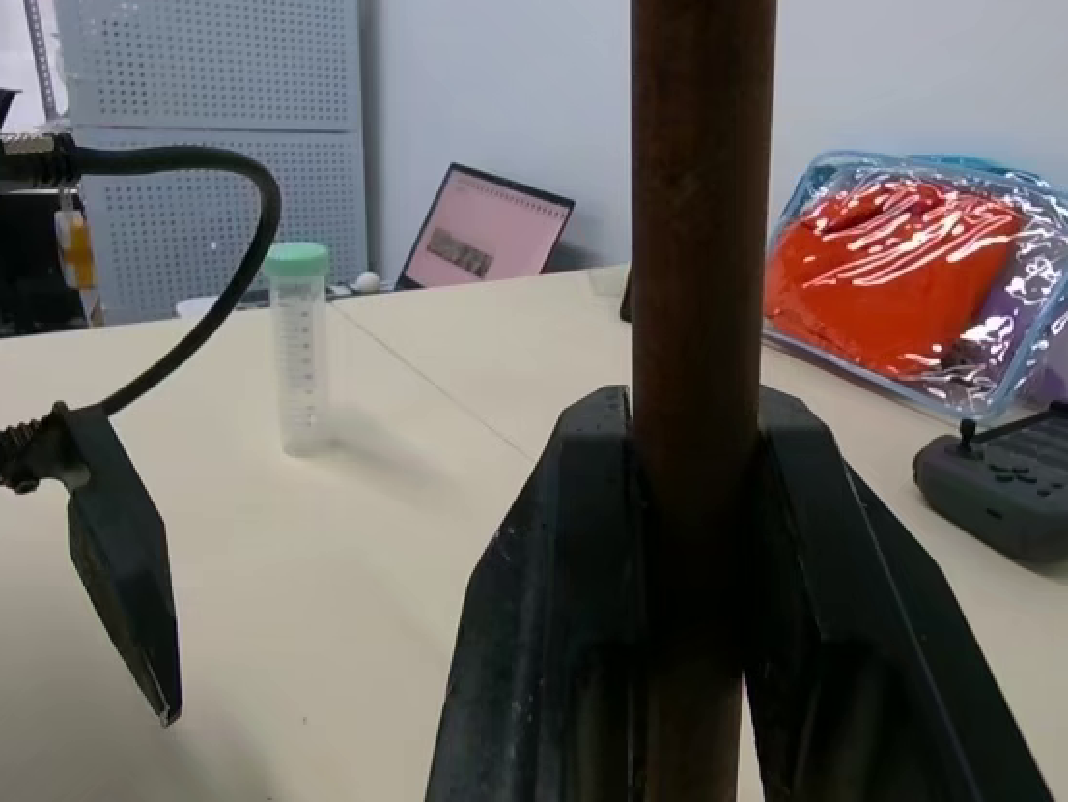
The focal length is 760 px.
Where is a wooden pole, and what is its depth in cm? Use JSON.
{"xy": [707, 163], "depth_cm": 6.5}
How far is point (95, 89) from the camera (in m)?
1.264
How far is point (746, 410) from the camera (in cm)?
7.2
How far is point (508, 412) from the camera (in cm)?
52.2
